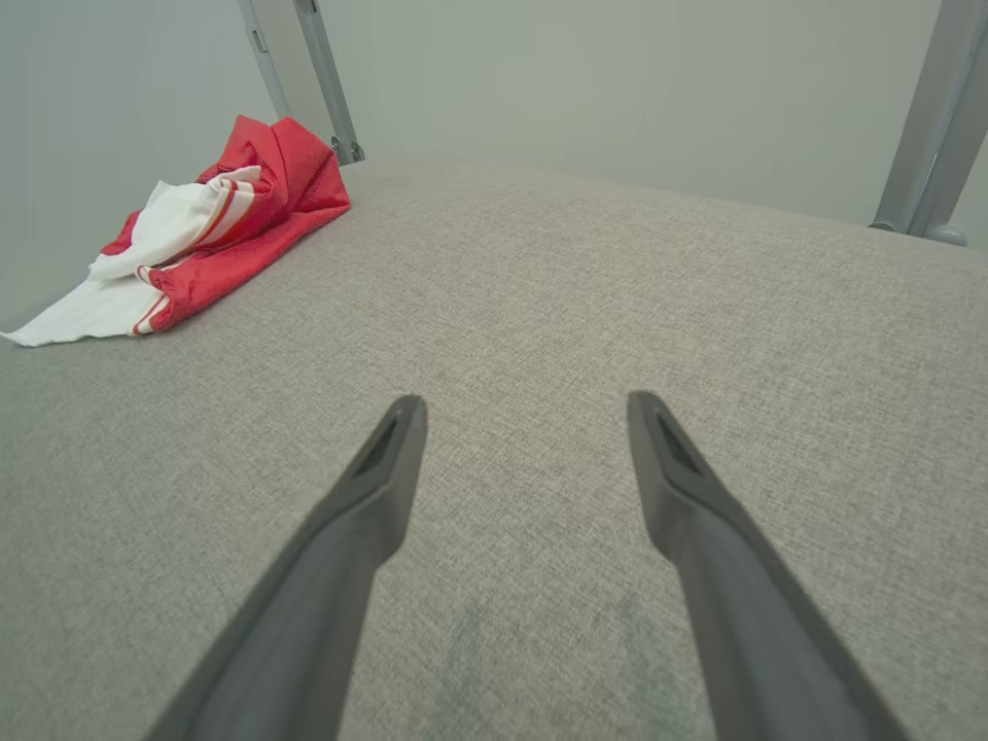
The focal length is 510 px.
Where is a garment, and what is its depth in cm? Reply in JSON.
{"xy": [213, 227], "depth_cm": 34.0}
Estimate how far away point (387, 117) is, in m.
0.977
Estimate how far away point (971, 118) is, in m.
0.468
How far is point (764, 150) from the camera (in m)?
0.594
